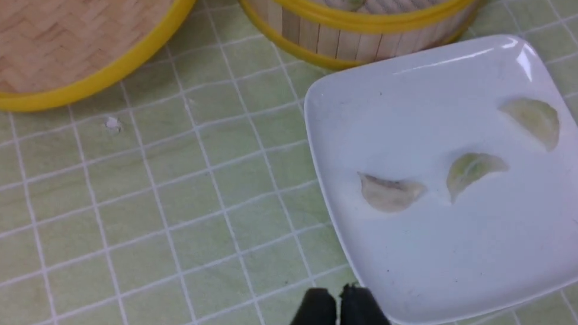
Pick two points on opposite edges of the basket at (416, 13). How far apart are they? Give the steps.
True size ≈ 20.6 cm
Edge pixels: (252, 22), (471, 22)
Size in the image = 471 - 252 = 219 px
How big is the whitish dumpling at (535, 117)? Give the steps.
True size ≈ 5.1 cm
Edge pixels: (514, 99), (558, 136)
Size in the image = sqrt((558 - 514)^2 + (136 - 99)^2) = 57 px
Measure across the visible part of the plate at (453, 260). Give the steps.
True size ≈ 23.4 cm
Edge pixels: (420, 52), (509, 306)
Size in the image = sqrt((509 - 420)^2 + (306 - 52)^2) = 269 px
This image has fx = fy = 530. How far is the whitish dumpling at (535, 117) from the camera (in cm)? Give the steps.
Depth = focal length * true size / size in the image = 530 * 5.1 / 57 = 47.4 cm
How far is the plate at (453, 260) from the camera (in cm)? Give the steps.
Depth = focal length * true size / size in the image = 530 * 23.4 / 269 = 46.1 cm
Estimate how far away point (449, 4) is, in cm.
44.9
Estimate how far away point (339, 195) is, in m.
0.445
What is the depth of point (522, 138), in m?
0.478
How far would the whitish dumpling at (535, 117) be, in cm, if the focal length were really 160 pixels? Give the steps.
Depth = focal length * true size / size in the image = 160 * 5.1 / 57 = 14.3 cm
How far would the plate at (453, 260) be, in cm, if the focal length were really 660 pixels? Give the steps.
Depth = focal length * true size / size in the image = 660 * 23.4 / 269 = 57.4 cm
